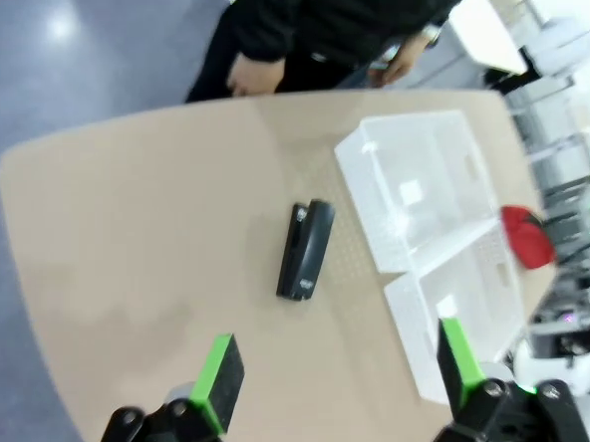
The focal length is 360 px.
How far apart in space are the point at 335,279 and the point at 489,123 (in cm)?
68.1

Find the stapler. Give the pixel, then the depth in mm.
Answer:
(305, 250), 399 mm

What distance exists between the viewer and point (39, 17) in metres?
1.102

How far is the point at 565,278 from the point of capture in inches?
86.82

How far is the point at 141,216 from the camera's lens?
0.356 meters

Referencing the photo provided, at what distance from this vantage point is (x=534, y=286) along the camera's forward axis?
0.800 m

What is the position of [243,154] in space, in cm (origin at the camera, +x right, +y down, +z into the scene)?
(-6.3, -8.1, 43.7)

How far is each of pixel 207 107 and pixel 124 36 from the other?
4.150 ft

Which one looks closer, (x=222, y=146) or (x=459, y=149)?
(x=222, y=146)

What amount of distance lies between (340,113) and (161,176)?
0.294 m

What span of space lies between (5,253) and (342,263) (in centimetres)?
111.4

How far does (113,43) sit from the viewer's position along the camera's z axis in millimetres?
1268

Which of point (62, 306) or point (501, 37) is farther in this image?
point (501, 37)

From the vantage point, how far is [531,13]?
258.6 centimetres

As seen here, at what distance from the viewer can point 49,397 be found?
2.884 ft

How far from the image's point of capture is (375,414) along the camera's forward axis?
448 millimetres

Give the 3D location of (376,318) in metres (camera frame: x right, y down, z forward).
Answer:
(0.115, 0.137, 0.489)

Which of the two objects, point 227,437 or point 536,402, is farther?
point 227,437
